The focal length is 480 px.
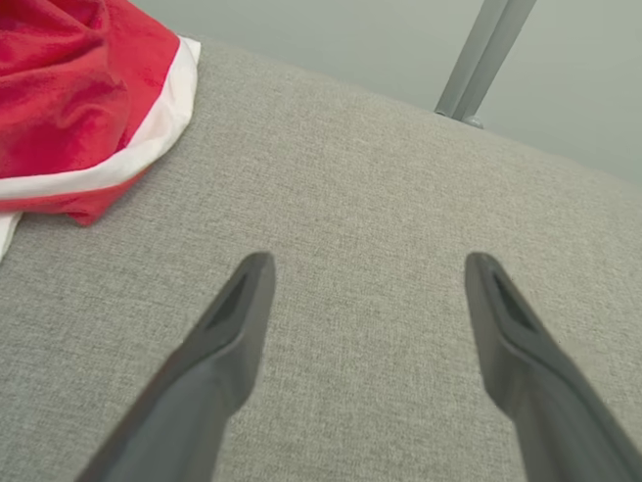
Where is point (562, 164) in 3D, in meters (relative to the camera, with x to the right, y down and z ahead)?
(0.224, -0.072, 0.427)

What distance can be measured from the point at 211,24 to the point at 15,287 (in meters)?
0.611

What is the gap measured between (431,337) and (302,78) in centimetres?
26.4

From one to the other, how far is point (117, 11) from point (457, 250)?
0.254m

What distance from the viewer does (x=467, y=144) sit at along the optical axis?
39.2 cm

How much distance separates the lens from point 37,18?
0.221 m

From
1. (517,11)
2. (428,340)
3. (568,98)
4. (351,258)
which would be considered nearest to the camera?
(428,340)

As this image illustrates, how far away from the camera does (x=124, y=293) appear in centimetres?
20.2

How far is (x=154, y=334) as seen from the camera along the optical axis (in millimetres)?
192

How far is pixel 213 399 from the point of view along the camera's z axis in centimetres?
7.5

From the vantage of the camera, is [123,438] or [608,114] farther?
[608,114]

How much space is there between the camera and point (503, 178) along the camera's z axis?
35.5 cm

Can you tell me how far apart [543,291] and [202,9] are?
2.068ft

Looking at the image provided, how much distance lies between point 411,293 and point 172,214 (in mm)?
124

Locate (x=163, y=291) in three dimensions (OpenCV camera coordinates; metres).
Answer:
(-0.066, 0.021, 0.206)

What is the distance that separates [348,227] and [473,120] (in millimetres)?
584

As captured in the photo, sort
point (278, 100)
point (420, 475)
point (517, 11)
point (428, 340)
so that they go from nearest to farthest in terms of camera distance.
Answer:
point (420, 475), point (428, 340), point (278, 100), point (517, 11)

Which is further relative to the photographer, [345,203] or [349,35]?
[349,35]

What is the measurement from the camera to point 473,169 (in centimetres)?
35.3

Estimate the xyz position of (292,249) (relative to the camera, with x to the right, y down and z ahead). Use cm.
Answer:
(-1.4, 0.4, 24.1)

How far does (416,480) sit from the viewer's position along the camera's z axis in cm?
17.7

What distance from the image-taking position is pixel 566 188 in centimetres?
37.9

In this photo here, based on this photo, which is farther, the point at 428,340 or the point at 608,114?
the point at 608,114
